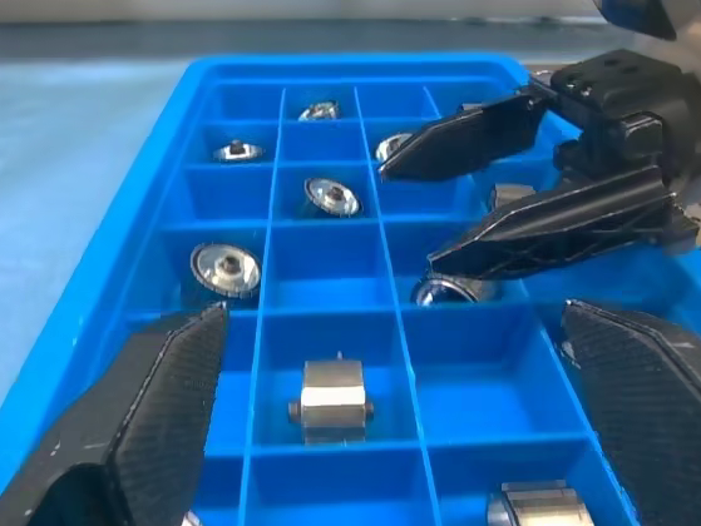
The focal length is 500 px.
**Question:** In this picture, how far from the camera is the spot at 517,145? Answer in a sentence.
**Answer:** The range from the camera to the spot at 517,145 is 9 in.

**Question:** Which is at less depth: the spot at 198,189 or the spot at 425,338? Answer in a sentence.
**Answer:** Looking at the spot at 198,189 and the spot at 425,338, what sits nearer the lens is the spot at 425,338.

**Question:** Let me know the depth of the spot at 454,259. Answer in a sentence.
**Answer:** The depth of the spot at 454,259 is 7 in.

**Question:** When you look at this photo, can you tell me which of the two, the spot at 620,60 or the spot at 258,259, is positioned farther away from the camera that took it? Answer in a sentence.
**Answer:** Comparing the spot at 258,259 and the spot at 620,60, the more distant object is the spot at 258,259.

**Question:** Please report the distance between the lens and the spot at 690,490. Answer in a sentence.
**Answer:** The photo places the spot at 690,490 at a depth of 3 in.

